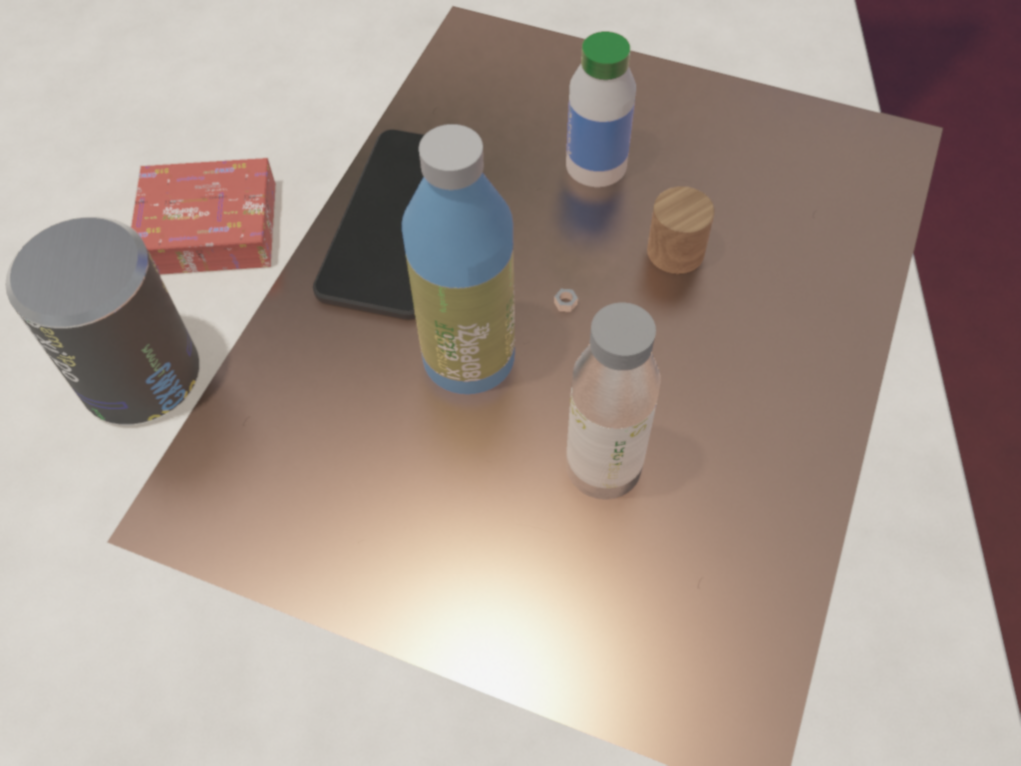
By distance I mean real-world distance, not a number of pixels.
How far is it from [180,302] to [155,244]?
40 mm

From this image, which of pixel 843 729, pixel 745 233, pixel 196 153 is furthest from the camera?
pixel 196 153

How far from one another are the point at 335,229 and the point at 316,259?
28mm

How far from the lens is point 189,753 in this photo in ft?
1.669

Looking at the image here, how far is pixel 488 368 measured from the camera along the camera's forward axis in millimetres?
598

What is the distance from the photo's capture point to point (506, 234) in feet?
1.701

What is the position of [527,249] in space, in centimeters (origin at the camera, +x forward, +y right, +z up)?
(67.6, 1.2, 8.9)

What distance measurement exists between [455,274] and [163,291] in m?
0.170

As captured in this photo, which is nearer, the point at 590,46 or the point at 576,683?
the point at 576,683

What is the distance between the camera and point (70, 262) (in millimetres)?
535

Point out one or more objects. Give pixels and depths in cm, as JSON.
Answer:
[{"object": "can", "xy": [105, 318], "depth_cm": 52.2}]

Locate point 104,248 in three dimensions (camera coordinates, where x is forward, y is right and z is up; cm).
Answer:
(53.9, -21.6, 7.1)

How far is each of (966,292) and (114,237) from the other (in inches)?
63.24

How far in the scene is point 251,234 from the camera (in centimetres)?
65.1

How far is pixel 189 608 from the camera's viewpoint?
548mm

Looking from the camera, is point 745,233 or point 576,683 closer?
point 576,683

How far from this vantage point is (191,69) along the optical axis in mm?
773

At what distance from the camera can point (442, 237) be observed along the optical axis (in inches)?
19.82
